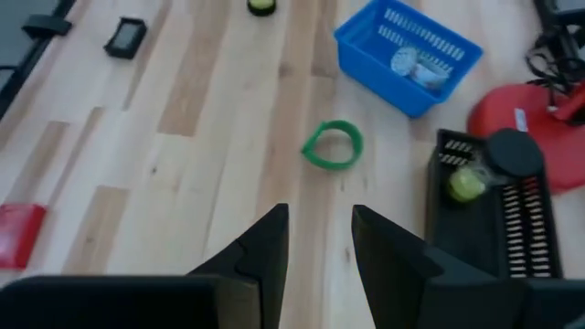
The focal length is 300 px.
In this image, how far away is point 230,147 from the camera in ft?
1.158

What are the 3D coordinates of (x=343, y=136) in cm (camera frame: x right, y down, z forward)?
(6.2, -3.7, 36.7)

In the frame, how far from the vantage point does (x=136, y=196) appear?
322 millimetres

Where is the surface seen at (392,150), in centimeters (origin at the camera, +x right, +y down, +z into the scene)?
(12.2, -2.0, 36.2)

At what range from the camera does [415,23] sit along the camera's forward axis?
39.7 cm

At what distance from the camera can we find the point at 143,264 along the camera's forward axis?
29.3 cm

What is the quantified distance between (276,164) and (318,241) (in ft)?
0.325

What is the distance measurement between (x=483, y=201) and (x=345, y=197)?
0.523 ft

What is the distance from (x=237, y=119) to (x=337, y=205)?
16.2 centimetres

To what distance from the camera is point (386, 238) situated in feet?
0.251

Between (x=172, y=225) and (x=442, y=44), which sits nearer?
(x=172, y=225)

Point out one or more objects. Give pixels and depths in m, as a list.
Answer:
- blue bin (409, 52): 0.383 m
- black bin (498, 215): 0.330 m

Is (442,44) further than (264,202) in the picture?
Yes

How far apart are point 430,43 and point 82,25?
0.491 metres

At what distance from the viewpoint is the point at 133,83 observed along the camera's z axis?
1.262ft

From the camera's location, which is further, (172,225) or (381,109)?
(381,109)

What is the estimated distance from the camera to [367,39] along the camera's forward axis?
0.430 metres

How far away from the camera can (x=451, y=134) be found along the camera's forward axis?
1.027ft
